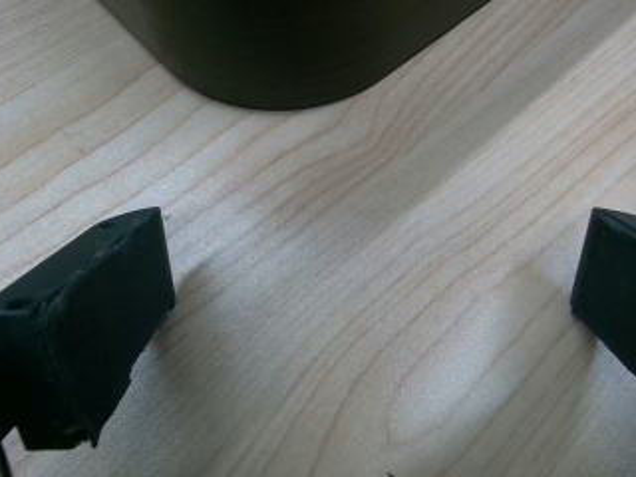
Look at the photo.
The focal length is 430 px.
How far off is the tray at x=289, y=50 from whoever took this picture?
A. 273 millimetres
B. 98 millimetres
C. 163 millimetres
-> B
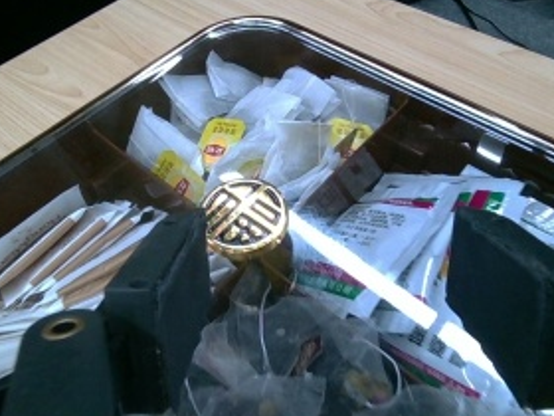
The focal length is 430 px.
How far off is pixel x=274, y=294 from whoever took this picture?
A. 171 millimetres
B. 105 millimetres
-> A
